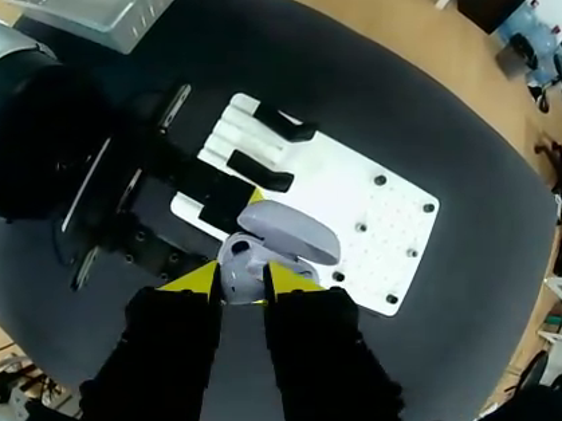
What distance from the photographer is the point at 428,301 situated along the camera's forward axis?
335mm

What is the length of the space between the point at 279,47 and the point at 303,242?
1.004 feet

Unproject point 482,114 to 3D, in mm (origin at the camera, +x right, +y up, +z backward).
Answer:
(1160, 475, -1248)

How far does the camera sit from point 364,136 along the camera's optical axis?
1.095 ft

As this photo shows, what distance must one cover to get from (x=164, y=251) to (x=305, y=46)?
1.062 feet

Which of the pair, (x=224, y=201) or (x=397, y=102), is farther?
(x=397, y=102)

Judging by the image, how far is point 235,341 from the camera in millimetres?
300

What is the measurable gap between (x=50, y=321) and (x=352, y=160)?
440 millimetres

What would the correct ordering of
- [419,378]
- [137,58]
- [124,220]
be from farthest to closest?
[419,378]
[137,58]
[124,220]

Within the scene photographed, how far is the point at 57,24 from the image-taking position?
0.862 ft

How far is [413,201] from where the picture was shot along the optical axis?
332mm

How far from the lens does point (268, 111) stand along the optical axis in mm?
289

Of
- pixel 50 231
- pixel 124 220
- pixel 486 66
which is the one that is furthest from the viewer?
pixel 486 66

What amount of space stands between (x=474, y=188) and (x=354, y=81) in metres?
0.241

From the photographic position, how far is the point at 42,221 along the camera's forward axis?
268 mm

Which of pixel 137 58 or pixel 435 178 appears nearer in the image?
pixel 137 58

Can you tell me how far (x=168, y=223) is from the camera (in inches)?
11.67

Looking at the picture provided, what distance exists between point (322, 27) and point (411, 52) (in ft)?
3.943

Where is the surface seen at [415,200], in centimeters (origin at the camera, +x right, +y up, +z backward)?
(17.0, 0.7, -33.2)

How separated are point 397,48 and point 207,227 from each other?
1.400 metres

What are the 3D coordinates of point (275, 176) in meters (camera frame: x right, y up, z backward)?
(-0.005, 0.034, -0.283)

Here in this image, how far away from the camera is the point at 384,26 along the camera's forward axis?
119.8 centimetres

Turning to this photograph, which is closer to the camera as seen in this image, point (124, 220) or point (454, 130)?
point (124, 220)
